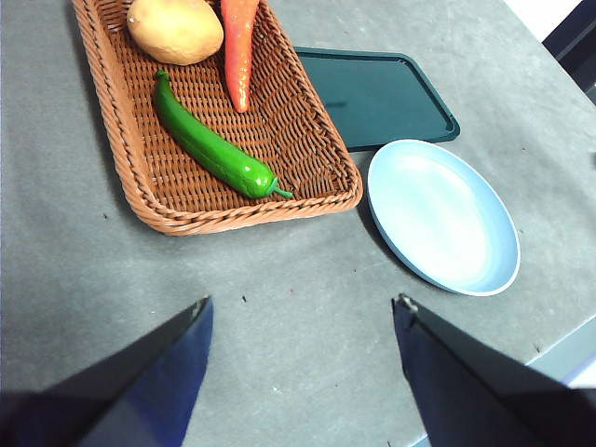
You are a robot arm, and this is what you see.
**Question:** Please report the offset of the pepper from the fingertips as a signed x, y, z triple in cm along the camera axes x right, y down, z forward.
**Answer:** -7.7, -9.1, 21.9

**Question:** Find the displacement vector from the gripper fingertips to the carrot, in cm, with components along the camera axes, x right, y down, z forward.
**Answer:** -6.4, -20.1, 28.2

